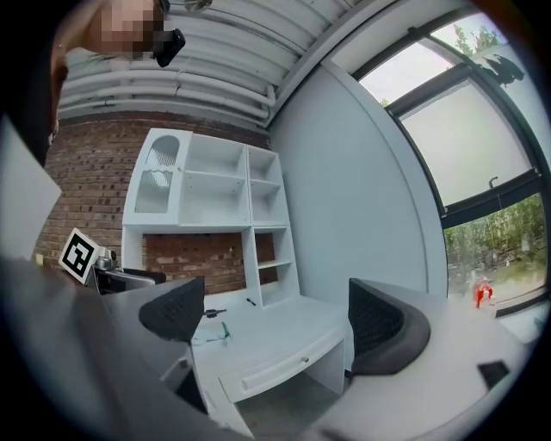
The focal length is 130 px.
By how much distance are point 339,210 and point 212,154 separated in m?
1.045

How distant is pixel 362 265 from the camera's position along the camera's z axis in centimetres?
60.1

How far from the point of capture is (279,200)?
102.5 cm

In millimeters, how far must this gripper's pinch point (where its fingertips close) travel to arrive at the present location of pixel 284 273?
906

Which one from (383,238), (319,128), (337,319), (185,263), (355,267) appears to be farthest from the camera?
(319,128)

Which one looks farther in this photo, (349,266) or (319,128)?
(319,128)

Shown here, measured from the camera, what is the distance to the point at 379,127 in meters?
0.526

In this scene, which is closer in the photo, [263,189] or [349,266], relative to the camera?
[349,266]

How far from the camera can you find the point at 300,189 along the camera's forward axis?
1.042 metres

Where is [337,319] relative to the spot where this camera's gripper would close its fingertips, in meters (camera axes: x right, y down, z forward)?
(0.304, 0.426, 0.373)

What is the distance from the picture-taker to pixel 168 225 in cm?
54.1

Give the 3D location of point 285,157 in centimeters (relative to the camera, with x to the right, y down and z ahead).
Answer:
(10.9, -60.3, 123.6)

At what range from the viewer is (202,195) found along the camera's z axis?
0.907m

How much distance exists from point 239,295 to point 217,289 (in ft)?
0.575

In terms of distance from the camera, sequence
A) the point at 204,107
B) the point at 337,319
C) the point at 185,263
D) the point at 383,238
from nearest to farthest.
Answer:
the point at 337,319, the point at 383,238, the point at 185,263, the point at 204,107

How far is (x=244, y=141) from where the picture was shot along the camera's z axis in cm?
135.6

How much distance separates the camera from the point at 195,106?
97.1 cm

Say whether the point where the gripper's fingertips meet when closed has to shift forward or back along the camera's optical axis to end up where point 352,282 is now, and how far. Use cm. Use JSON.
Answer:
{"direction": "back", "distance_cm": 3.2}

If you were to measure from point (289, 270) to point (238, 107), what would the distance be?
1621 millimetres

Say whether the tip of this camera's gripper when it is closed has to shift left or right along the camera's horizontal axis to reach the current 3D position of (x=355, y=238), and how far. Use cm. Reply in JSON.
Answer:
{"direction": "right", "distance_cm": 46.2}

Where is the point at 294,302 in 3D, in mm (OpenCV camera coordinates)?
(120, 530, 711)

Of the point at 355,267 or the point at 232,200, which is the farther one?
the point at 232,200

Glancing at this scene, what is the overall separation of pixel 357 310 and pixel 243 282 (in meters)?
1.049

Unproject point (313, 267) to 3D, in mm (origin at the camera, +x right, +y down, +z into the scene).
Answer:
(281, 362, 872)

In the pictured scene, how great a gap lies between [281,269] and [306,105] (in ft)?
4.943

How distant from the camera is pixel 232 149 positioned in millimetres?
946

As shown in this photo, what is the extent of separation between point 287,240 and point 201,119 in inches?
62.42
